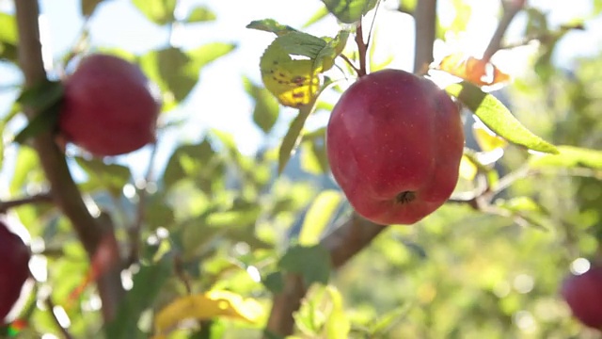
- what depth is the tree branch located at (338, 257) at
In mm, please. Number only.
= 785
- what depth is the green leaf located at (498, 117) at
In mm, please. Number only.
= 552
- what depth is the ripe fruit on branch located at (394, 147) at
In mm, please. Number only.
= 551
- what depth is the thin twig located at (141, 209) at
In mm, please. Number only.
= 878
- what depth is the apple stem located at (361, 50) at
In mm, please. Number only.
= 554
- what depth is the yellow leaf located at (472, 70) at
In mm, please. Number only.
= 592
